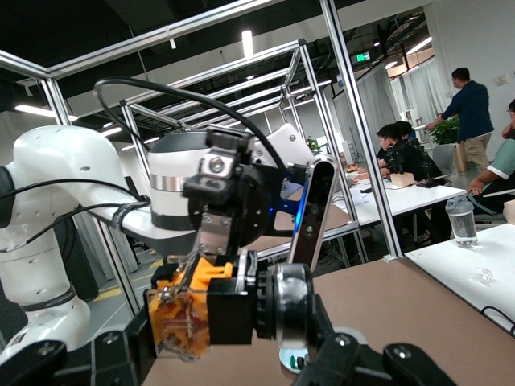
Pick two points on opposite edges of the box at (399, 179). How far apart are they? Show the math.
Physical span ≈ 19.7 cm
Edge pixels: (391, 180), (414, 179)
Span in pixels = sqrt((414 - 391)^2 + (180 - 179)^2) = 23 px
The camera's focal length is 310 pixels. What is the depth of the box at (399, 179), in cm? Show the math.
Distance = focal length * physical span / span in pixels = 310 * 19.7 / 23 = 265.5 cm
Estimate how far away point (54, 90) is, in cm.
126.7
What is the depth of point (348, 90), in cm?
123.8
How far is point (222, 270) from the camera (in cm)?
13.2
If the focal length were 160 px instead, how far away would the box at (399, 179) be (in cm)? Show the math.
Distance = focal length * physical span / span in pixels = 160 * 19.7 / 23 = 137.0 cm
